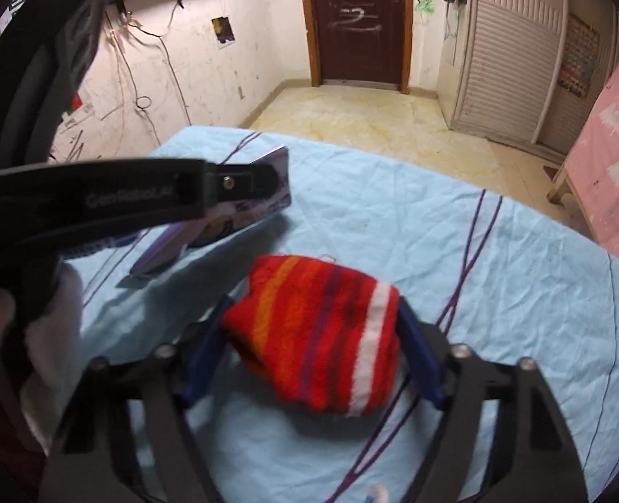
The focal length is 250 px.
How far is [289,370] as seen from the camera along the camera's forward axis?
84mm

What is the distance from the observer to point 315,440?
9.0 cm

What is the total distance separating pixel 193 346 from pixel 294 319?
40 mm

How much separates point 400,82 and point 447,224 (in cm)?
233.8

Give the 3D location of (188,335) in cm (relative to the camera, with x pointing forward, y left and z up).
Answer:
(8.3, 4.5, -3.1)

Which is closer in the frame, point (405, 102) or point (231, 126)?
point (231, 126)

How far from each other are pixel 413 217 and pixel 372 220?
0.028 metres

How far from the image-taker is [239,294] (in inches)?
5.28

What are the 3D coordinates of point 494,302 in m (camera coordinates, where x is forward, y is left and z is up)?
(0.114, -0.105, -0.030)

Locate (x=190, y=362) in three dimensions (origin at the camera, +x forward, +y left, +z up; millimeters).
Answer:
(70, 38, -36)

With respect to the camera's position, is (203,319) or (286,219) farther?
(286,219)

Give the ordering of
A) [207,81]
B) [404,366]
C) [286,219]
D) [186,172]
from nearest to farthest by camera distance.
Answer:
[186,172]
[404,366]
[286,219]
[207,81]

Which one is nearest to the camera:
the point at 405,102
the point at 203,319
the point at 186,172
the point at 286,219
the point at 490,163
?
the point at 186,172

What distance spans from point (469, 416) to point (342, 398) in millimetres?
45

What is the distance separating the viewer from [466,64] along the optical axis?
1.038 metres

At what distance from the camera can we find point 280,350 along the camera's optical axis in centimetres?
8.8

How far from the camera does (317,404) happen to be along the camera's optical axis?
0.257 ft

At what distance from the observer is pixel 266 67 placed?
170.0 cm

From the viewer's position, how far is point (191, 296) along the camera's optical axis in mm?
136

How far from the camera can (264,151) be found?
8.03 inches

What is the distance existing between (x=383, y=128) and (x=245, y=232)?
167.6cm

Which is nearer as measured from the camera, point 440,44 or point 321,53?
point 440,44

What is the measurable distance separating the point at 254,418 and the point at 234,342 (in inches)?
1.57
